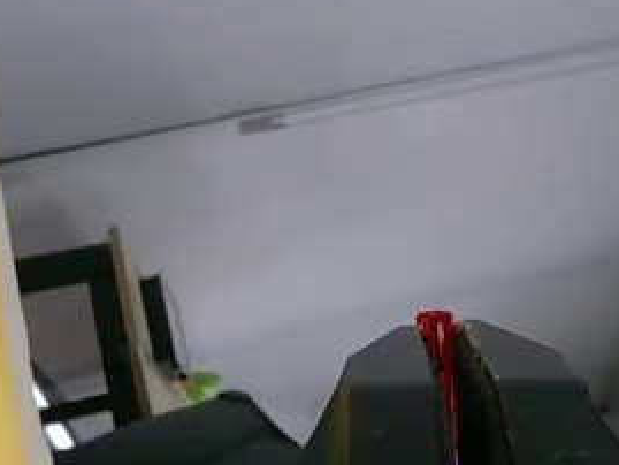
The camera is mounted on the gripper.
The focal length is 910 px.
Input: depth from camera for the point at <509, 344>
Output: Close to 8.6 centimetres.
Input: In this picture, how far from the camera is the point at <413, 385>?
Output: Approximately 7.6 centimetres.
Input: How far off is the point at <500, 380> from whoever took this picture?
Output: Around 7.5 centimetres.
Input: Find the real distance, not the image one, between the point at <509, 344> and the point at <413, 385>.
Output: About 1.5 centimetres.
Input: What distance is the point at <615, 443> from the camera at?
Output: 7.0 centimetres or so.
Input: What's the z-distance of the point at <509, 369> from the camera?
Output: Around 7.8 centimetres.
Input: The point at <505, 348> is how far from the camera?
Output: It's 8.5 centimetres away.
